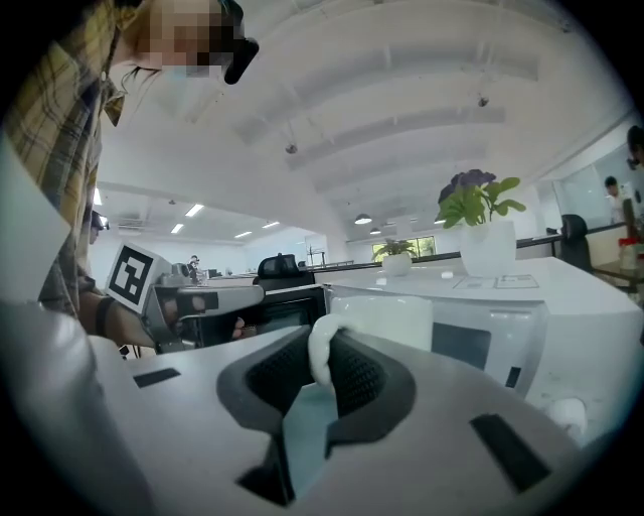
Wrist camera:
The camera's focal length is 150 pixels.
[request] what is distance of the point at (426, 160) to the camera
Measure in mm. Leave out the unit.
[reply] 3136
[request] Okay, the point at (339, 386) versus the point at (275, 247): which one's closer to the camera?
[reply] point at (339, 386)
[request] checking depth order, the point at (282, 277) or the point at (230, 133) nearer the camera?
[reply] point at (282, 277)
